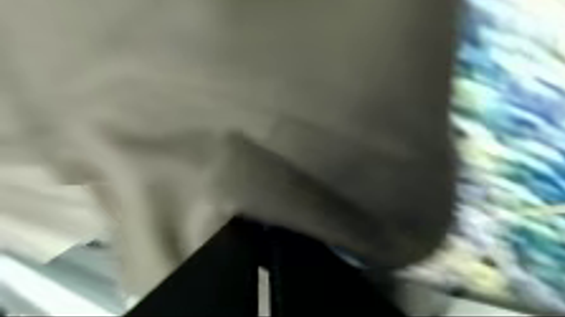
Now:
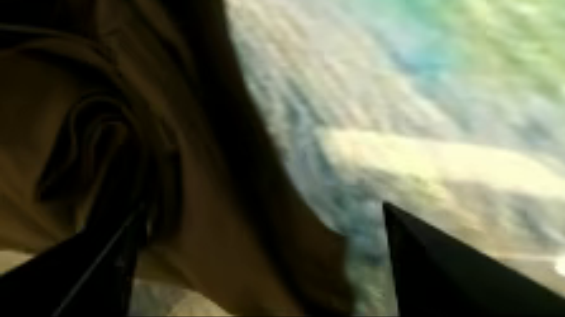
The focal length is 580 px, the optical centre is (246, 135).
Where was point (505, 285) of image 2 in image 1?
on the gripper
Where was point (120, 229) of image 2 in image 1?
on the gripper
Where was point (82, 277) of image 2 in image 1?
on the gripper
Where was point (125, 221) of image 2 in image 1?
on the gripper
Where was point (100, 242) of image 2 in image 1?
on the gripper
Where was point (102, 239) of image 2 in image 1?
on the gripper
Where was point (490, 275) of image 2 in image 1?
on the gripper
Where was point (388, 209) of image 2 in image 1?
on the gripper
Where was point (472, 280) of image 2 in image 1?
on the gripper
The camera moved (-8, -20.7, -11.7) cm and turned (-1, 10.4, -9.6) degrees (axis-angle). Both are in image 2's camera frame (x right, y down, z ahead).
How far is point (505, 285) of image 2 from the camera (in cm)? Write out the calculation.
Same point in image 1: it moves with the camera, so can't triangulate
Depth ≈ 13.6 cm
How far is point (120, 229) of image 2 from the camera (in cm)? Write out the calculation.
Same point in image 1: it moves with the camera, so can't triangulate
Depth ≈ 16.8 cm
